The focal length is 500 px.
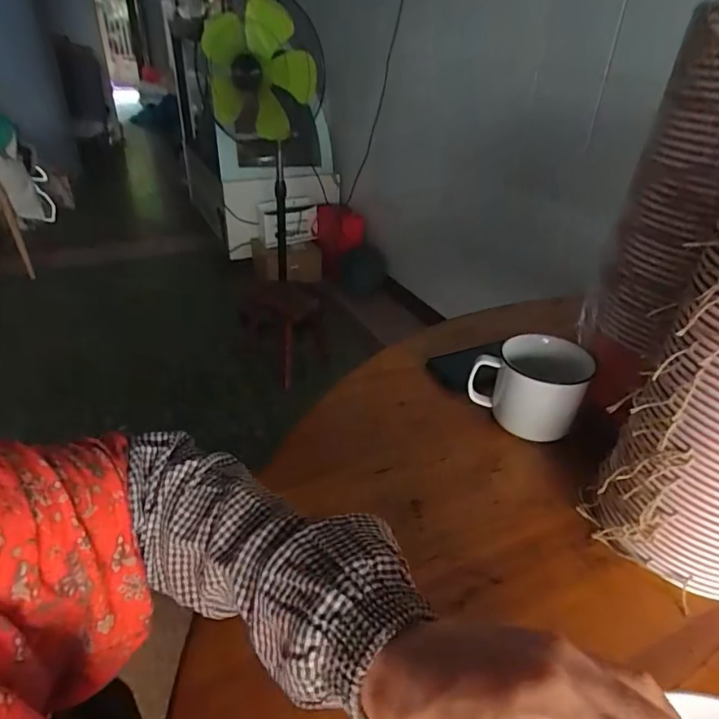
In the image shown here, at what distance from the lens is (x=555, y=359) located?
0.615m

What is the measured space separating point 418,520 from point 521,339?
25.8 centimetres

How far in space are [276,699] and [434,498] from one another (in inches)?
9.15

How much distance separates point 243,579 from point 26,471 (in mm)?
129

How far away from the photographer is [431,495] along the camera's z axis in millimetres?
520

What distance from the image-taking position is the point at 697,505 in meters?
0.416

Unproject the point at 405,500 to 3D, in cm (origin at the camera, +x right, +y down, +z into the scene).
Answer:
(4.7, 14.5, 51.8)

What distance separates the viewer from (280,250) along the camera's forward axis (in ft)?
8.746

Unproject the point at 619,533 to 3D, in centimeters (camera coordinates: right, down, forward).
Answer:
(24.3, 16.3, 47.0)

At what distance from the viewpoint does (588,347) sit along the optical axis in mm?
612

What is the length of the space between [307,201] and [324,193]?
159mm

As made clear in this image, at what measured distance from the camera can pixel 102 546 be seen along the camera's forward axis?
0.290m

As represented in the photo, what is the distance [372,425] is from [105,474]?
1.194 ft

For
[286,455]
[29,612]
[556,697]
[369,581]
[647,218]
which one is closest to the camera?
[556,697]

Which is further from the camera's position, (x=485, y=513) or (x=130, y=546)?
(x=485, y=513)

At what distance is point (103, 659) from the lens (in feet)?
1.047

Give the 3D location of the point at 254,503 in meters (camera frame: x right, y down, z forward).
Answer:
(-0.063, 0.086, 0.302)

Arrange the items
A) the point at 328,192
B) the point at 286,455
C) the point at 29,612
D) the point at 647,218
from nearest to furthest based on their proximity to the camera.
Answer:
the point at 29,612 < the point at 647,218 < the point at 286,455 < the point at 328,192

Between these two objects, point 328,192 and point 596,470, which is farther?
point 328,192

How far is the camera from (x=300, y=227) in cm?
267.9

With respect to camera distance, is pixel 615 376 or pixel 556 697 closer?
pixel 556 697

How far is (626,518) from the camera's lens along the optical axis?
0.471 meters

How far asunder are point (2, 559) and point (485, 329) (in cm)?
74.0
